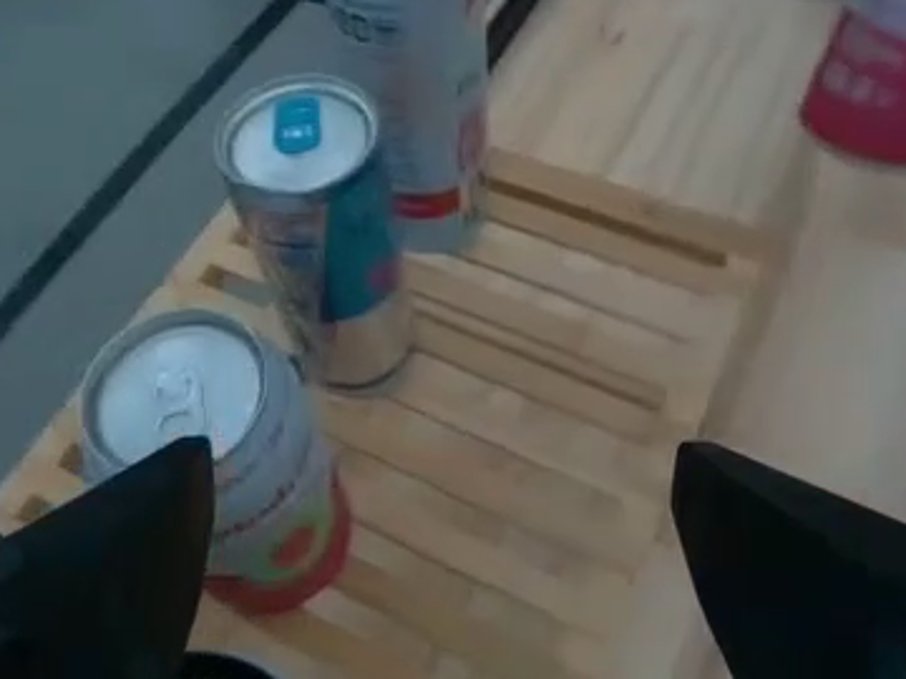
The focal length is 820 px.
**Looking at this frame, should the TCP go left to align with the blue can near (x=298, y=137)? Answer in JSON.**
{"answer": true}

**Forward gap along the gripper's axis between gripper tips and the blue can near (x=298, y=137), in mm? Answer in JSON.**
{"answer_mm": 158}

